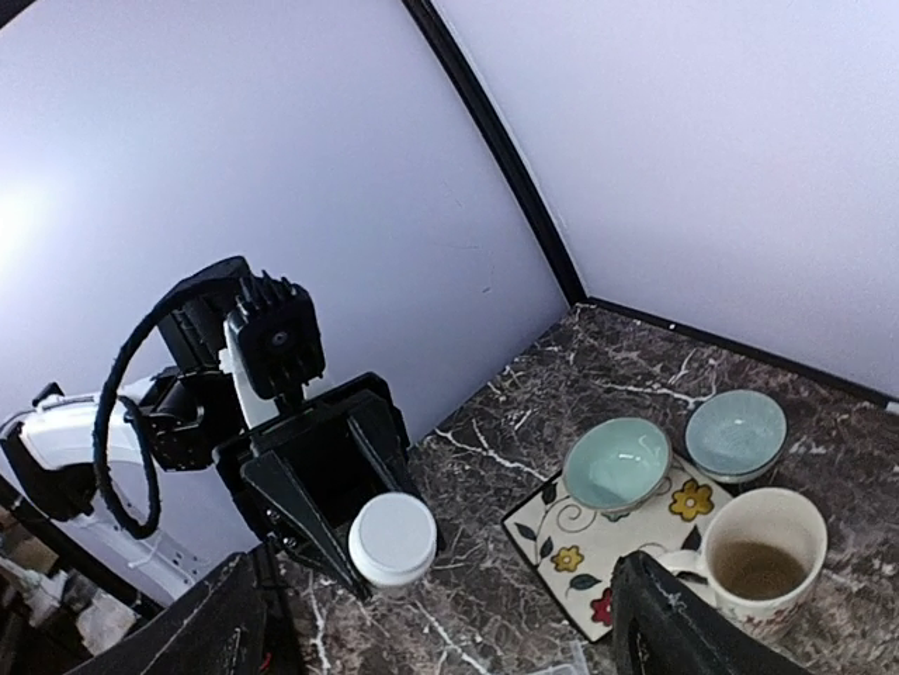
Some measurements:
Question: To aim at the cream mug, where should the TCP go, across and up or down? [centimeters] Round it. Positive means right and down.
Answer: (+28, +23)

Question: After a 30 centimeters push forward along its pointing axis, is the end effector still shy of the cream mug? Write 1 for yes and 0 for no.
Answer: 0

